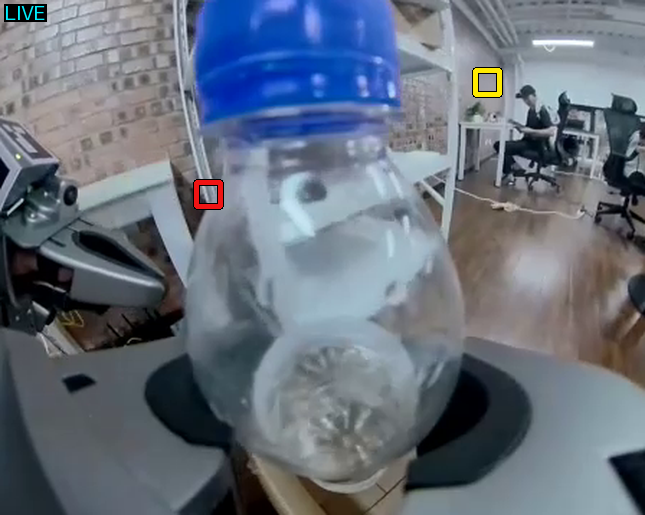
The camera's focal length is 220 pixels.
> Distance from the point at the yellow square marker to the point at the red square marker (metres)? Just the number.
4.55
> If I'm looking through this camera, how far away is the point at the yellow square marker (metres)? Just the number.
2.40
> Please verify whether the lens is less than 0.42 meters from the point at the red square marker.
no
